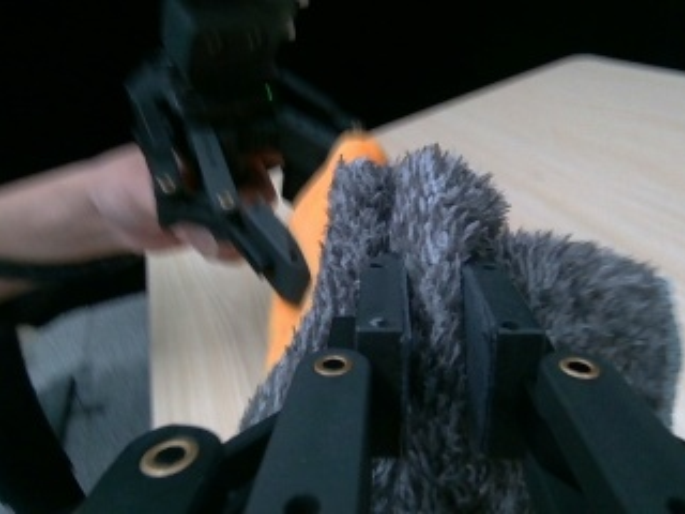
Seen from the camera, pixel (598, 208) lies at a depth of 33.9 cm.
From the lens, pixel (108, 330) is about 157.3 cm away.
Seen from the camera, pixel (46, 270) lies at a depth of 31.0 cm.
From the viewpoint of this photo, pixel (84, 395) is 135.2 cm away.
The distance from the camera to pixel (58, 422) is 126.5 cm.
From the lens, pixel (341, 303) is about 9.5 cm away.
